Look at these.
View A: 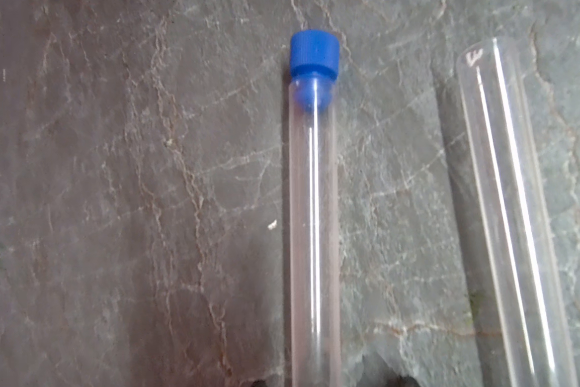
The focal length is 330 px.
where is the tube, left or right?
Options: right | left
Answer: right
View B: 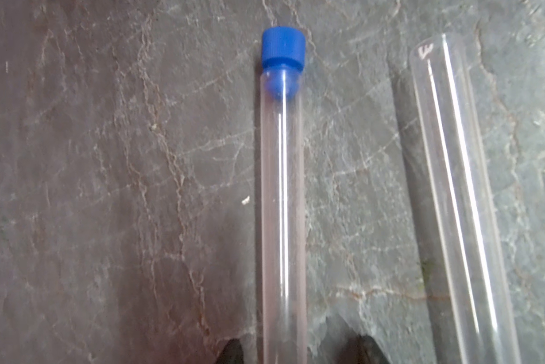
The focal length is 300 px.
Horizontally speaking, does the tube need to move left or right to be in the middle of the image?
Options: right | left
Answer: left
